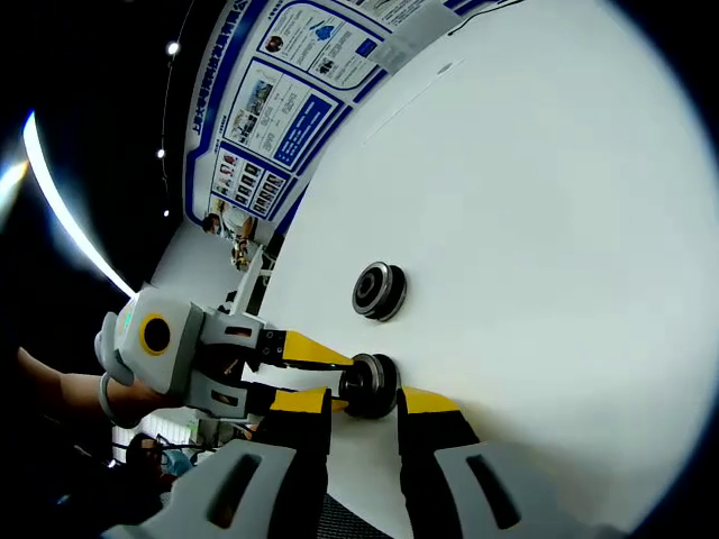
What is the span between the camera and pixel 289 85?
1658 millimetres

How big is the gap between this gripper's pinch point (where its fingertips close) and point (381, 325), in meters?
0.054

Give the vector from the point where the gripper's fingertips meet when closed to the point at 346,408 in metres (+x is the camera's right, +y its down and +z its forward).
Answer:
(-0.015, 0.018, 0.005)

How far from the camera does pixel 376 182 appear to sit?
0.303 meters

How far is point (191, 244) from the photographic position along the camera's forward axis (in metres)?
3.718

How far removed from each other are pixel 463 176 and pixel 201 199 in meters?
4.396

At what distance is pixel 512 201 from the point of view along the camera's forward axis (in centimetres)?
11.6

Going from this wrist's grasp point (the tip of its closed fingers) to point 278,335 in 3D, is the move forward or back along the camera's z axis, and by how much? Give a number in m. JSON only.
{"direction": "forward", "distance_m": 0.024}

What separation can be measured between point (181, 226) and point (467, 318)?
5.235m

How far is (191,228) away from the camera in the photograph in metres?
3.767

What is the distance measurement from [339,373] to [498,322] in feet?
0.444

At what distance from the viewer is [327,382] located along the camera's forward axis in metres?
0.196

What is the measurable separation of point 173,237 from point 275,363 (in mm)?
5089

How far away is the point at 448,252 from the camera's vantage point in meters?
0.146

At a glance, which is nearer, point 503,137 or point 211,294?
point 503,137

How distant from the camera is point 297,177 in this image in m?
2.778

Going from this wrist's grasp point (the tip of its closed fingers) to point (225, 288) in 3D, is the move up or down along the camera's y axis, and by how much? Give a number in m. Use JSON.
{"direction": "down", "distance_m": 0.132}

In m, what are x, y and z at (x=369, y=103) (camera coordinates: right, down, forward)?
(0.020, -0.690, 0.764)

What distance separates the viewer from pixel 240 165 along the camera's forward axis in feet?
8.595

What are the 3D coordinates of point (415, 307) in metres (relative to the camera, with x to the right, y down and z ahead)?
(0.033, 0.019, 0.151)

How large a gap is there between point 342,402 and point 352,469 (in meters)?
0.057

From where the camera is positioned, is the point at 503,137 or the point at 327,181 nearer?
the point at 503,137

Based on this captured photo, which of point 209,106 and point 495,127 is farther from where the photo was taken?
point 209,106

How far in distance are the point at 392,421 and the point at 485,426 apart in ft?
0.195

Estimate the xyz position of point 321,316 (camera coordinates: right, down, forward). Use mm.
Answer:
(-48, 44, 265)

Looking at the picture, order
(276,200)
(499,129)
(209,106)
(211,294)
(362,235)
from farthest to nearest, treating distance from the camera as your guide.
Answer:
(211,294) → (276,200) → (209,106) → (362,235) → (499,129)

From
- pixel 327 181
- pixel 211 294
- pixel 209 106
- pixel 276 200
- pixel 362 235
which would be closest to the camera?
pixel 362 235
